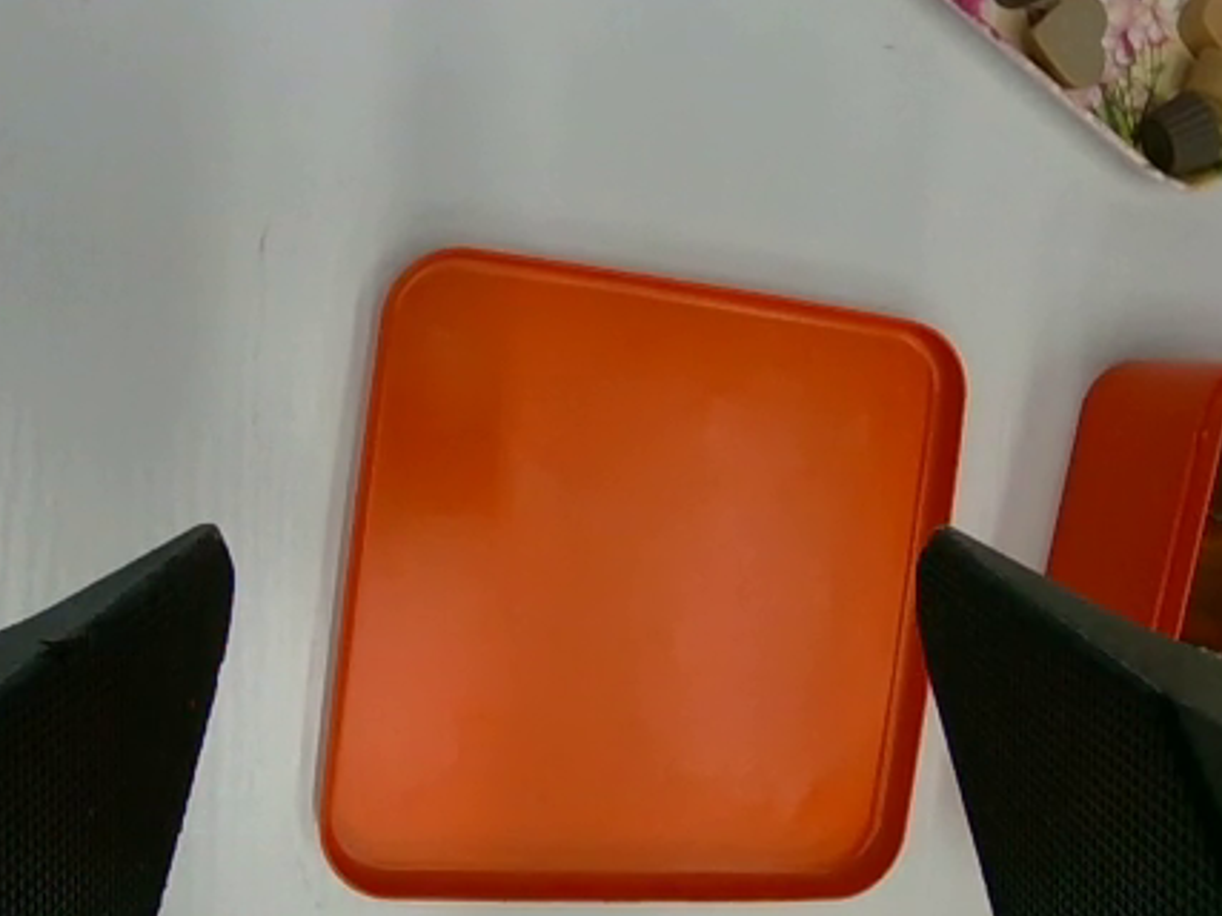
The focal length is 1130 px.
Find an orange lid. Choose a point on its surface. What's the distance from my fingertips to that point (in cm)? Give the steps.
Where the fingertips would meet: at (572, 565), depth ≈ 14.9 cm
Orange lid: at (648, 499), depth ≈ 34.0 cm
Ahead = object depth - fingertip depth = 34.0 - 14.9 = 19.1 cm
Right of the fingertips ≈ 1.8 cm
Down from the fingertips ≈ 0.4 cm
Total distance = √(ahead² + right² + down²) = √(19.1² + 1.8² + 0.4²) = 19.2 cm
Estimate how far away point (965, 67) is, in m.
0.36
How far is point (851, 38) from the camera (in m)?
0.35
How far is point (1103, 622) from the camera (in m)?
0.11
